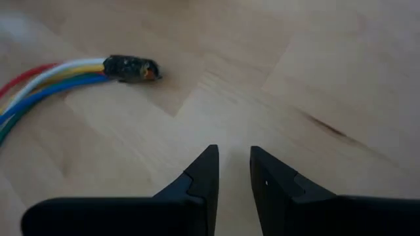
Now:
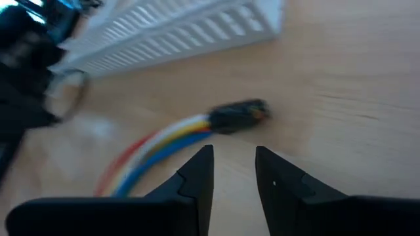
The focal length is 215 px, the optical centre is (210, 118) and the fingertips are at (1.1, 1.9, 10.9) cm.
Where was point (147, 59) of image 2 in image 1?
out of view
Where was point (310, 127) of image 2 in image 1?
[190, 95]
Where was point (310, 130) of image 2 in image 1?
[189, 97]
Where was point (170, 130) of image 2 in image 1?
[68, 64]
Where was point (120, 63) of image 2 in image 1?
out of view
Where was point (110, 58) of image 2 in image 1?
out of view
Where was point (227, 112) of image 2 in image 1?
[122, 64]
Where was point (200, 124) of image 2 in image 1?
[97, 67]
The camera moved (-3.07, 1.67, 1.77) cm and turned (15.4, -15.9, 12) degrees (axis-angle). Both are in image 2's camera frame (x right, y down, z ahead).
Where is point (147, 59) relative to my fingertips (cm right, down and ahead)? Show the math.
Same point in image 1: out of view, so can't triangulate
Depth by eye ≈ 25.0 cm
Right of the camera = (x − centre x) × depth / focal length = (147 − 210) × 25.0 / 215 = -7.3 cm
Down from the camera = (y − centre y) × depth / focal length = (59 − 118) × 25.0 / 215 = -6.9 cm
Offset = (right, down, depth) − fingertips = (-7.3, -6.9, 25.0) − (1.1, 1.9, 10.9) = (-8.4, -8.8, 14.1) cm
Between the fingers? no
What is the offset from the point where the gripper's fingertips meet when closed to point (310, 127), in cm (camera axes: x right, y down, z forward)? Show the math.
Same point in image 1: (190, 95)
Lens distortion: small
Corrected for the turn = (190, 95) rotated by (-15.4, 15.9, -12) degrees = (252, 152)
Shift in x = 252 − 310 = -58 px
Pixels from centre = 252 − 210 = 42 px
Depth = (focal length × move right − pixels from centre × move ahead) / shift = (215 × (-3.07) − 42 × 1.77) / (-58) = (-660.05 − 74.34) / (-58) = -734.39 / (-58) = 12.7 cm
Right of the camera = (x − centre x) × depth / focal length = (310 − 210) × 12.7 / 215 = 5.9 cm
Down from the camera = (y − centre y) × depth / focal length = (127 − 118) × 12.7 / 215 = 0.5 cm
Offset = (right, down, depth) − fingertips = (5.9, 0.5, 12.7) − (1.1, 1.9, 10.9) = (4.8, -1.4, 1.8) cm
Between the fingers? no
